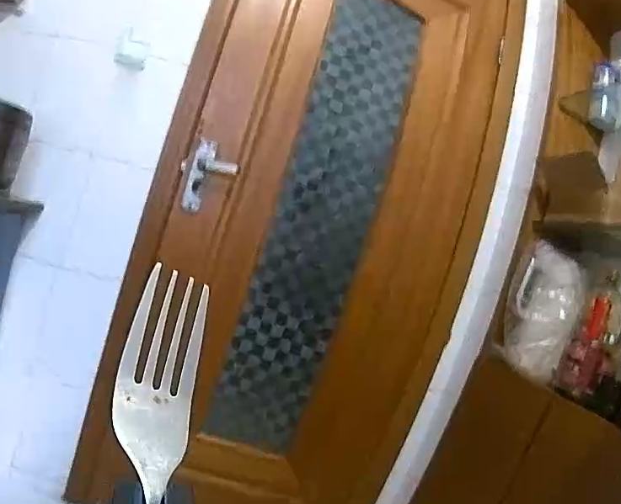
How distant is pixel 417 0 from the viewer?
1.374 meters

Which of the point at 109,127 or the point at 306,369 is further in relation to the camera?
the point at 306,369

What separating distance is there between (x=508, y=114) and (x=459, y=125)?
18.3cm

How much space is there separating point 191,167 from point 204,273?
0.869 ft

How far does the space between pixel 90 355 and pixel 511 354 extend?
106.9cm

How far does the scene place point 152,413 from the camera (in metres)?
0.120

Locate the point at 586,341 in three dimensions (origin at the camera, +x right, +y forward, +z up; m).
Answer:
(0.603, 0.996, -0.149)

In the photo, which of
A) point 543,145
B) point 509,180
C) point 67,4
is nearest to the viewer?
point 67,4

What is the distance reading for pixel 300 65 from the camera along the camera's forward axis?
1306mm

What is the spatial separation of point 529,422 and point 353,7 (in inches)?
43.46

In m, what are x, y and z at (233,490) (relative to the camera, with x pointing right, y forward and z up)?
(-0.192, 1.311, -0.653)

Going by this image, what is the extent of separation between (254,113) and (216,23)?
26.6 cm

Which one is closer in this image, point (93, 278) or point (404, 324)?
point (93, 278)

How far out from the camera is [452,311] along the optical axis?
4.670 feet

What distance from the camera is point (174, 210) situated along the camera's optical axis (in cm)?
125.2

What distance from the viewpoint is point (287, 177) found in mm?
1315

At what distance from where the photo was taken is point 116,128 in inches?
48.80

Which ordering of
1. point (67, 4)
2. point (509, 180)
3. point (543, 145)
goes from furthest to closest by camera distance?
point (509, 180), point (543, 145), point (67, 4)

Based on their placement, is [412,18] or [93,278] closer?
[93,278]

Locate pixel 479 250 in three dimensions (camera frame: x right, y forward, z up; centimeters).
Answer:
(48.3, 143.5, 2.2)

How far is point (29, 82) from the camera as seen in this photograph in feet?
3.884

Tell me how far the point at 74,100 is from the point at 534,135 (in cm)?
125.6

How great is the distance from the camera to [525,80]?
1454mm
